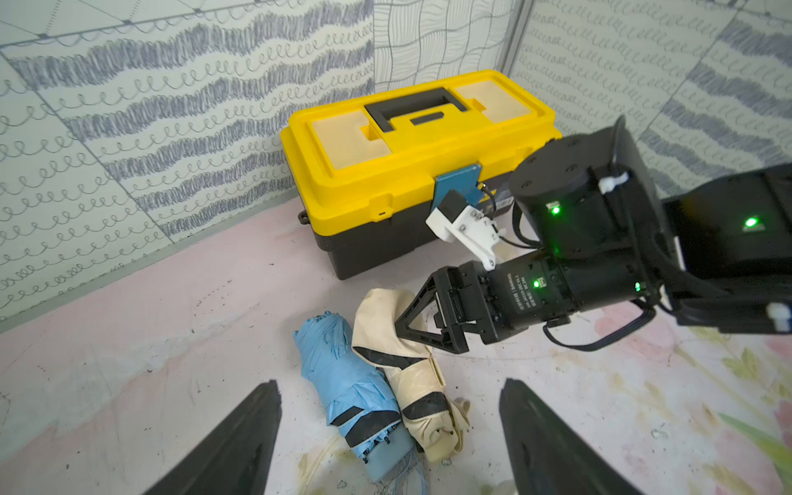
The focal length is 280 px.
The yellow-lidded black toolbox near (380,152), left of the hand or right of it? Left.
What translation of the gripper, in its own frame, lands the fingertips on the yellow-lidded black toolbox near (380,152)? 0.010m to the left; 0.030m up; 0.261m forward.
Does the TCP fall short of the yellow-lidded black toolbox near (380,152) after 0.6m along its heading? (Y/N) N.
